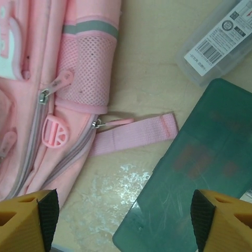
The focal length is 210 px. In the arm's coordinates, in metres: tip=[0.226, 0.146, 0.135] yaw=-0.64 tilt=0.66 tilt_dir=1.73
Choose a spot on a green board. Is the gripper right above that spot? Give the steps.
Green board: at (208, 168)
Spot straight below the gripper: (182, 159)
Gap right in the picture ≈ 0.022 m
Gap up in the picture ≈ -0.006 m
Picture right, in the arm's axes = (cos(yaw), sin(yaw)) = (cos(-0.64), sin(-0.64)) = (0.802, -0.597)
Picture up, in the arm's axes = (-sin(yaw), cos(yaw)) = (0.597, 0.802)
Move = gap right · picture right + gap up · picture up = 0.022 · (0.802, -0.597) + (-0.006) · (0.597, 0.802) = (0.014, -0.018) m
Target = tip + move = (0.226, 0.146) + (0.014, -0.018) = (0.240, 0.128) m
Distance to move = √(0.014² + (-0.018)²) = 0.023 m
Lined up (within 0.02 m)? 0.023 ≥ 0.02, so no
